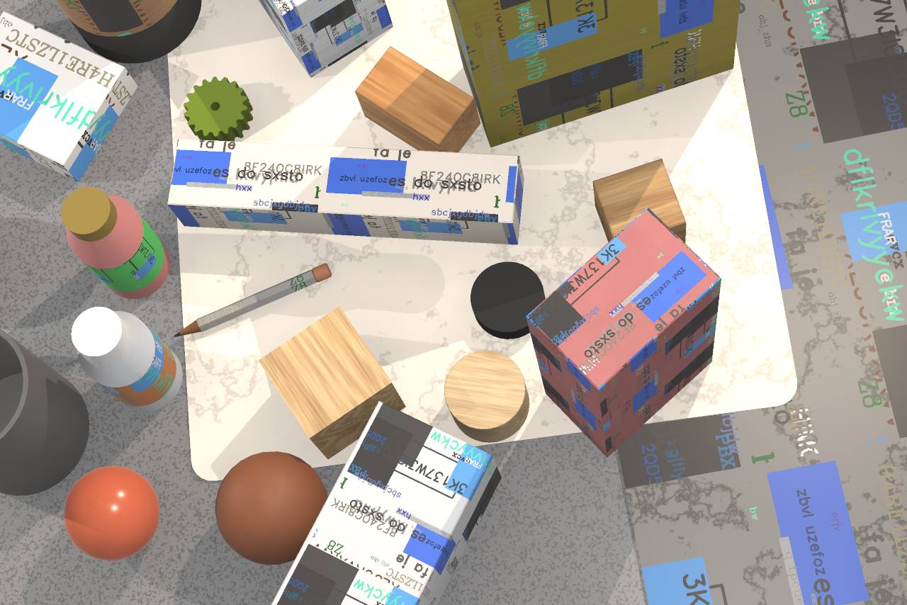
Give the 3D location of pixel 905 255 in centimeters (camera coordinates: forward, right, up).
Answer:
(174.8, 47.9, 5.0)

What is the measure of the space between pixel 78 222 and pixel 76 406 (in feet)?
0.402

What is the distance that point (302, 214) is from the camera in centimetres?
102.7

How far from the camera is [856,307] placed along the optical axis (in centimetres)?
173.7

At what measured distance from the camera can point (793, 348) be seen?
1731 millimetres

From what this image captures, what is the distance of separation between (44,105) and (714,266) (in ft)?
1.462

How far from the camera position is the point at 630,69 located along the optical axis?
1.018 m

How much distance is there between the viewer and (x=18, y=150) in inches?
43.19

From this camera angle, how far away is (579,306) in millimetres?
857

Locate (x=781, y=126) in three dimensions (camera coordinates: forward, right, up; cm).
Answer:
(180.9, 35.9, 19.3)

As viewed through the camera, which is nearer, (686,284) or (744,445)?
(686,284)

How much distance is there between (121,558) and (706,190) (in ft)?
1.393

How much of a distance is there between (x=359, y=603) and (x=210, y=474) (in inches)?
6.05

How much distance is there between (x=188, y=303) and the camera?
1.056 meters

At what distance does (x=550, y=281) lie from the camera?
3.387 feet

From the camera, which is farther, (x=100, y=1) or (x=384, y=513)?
(x=100, y=1)

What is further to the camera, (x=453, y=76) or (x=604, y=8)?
(x=453, y=76)
